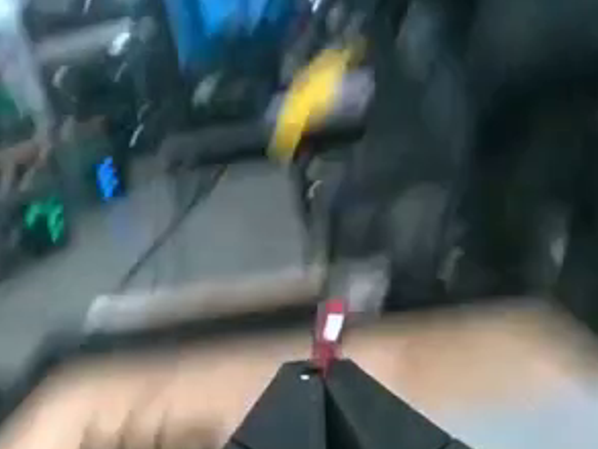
From the camera, how far is the surface at (320, 433), in centimetres? Tell me briefly.
=> The depth is 7.7 centimetres.
Where along the depth axis is the surface at (562, 232), counting from the camera, in centimetres? Tell me briefly.
=> Looks like 25.9 centimetres.
How far are the surface at (541, 25) and the surface at (572, 13) from each other, in centimetres? Tell me briefly.
=> It comes to 1.1 centimetres.
